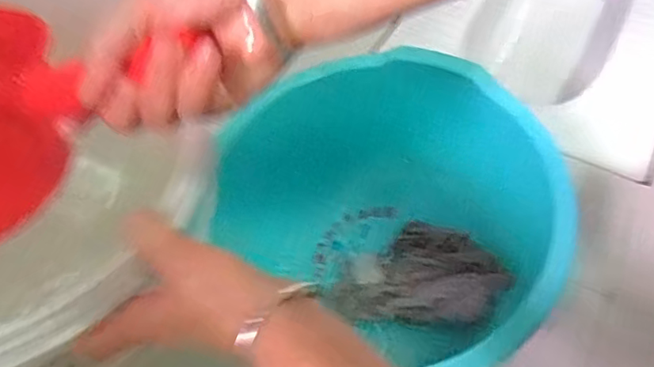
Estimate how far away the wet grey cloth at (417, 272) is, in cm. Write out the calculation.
Opposite edges: (320, 288), (502, 294)
Actual size ≈ 19.1 cm
Size in pixels = √((502 - 320)² + (294 - 288)²) = 182 px
Focal length ≈ 570 px
Distance = focal length × actual size / size in pixels = 570 × 19.1 / 182 = 59.8 cm
